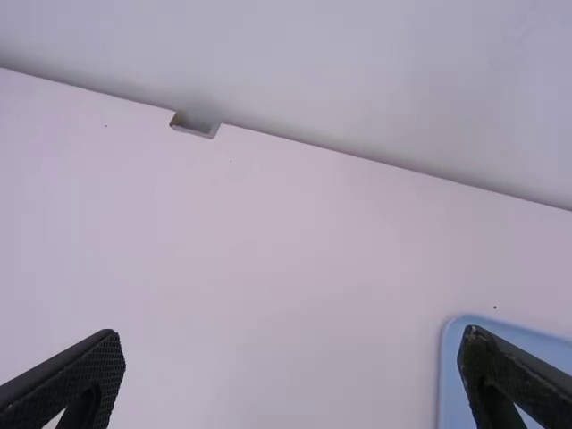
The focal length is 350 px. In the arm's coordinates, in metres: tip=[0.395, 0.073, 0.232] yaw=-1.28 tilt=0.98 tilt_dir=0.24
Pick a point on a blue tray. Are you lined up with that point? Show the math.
Blue tray: pixel (555, 350)
Spot straight below the gripper: (267, 398)
Offset right in the picture ≈ 0.307 m
Offset up in the picture ≈ 0.045 m
Picture right, in the arm's axes = (cos(yaw), sin(yaw)) = (cos(-1.28), sin(-1.28)) = (0.287, -0.958)
Picture up, in the arm's axes = (-sin(yaw), cos(yaw)) = (0.958, 0.287)
Move = offset right × picture right + offset up × picture up = 0.307 × (0.287, -0.958) + 0.045 × (0.958, 0.287) = (0.131, -0.281) m
Goal = tip + move = (0.395, 0.073) + (0.131, -0.281) = (0.526, -0.208) m
Distance to move = √(0.131² + (-0.281)²) = 0.310 m
Lined up (within 0.02 m)? 0.310 ≥ 0.02, so no
